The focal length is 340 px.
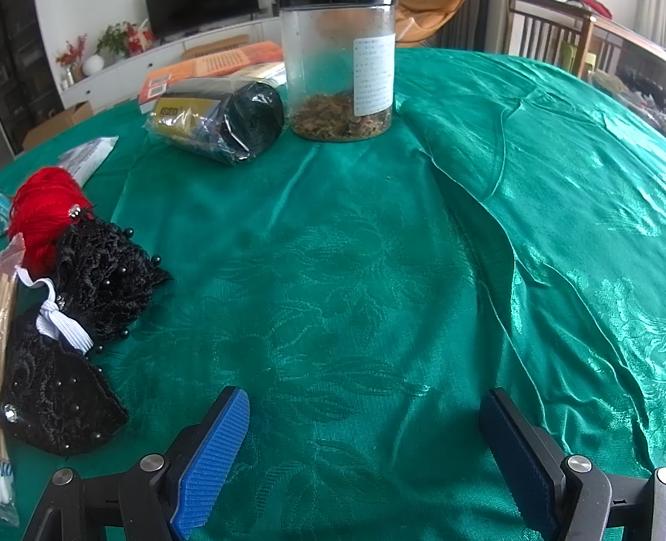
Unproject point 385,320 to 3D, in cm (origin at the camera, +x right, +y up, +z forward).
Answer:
(2.1, -2.0, 13.7)

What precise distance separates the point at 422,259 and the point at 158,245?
146 mm

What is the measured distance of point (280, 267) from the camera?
16.2 cm

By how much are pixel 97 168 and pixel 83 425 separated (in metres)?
0.280

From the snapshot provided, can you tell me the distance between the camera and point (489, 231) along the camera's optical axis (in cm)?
15.8

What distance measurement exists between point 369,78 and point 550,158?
154mm

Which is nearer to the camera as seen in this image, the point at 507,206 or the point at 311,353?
the point at 311,353

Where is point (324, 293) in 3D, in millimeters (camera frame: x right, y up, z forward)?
(-4, -10, 149)

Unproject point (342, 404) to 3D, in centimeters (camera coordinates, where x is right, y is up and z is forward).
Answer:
(0.3, -4.7, 11.5)

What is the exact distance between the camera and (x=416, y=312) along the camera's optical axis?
0.453 feet

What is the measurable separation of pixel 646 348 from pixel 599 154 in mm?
215

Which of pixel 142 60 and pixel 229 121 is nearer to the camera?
pixel 229 121

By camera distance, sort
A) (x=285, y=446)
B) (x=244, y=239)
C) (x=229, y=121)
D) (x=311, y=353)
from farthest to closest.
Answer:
(x=229, y=121)
(x=244, y=239)
(x=311, y=353)
(x=285, y=446)

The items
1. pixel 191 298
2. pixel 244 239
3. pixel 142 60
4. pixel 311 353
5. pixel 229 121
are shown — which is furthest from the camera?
pixel 142 60

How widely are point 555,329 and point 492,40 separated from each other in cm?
258.1

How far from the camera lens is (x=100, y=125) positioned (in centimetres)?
38.4

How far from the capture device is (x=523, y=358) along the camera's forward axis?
0.387 ft

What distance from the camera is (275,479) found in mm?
98

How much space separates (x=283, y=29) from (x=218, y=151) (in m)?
0.100

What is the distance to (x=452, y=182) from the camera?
188 mm

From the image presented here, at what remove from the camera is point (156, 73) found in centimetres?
42.3

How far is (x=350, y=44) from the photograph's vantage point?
0.191 meters

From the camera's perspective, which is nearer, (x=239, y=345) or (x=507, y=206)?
(x=239, y=345)
